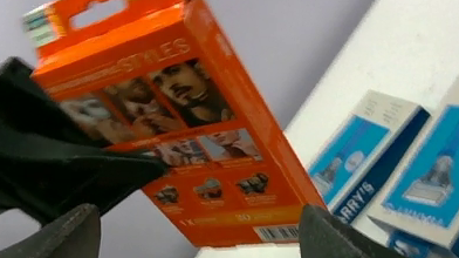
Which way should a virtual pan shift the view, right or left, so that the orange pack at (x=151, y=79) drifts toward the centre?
left
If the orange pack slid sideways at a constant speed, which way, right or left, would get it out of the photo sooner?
left
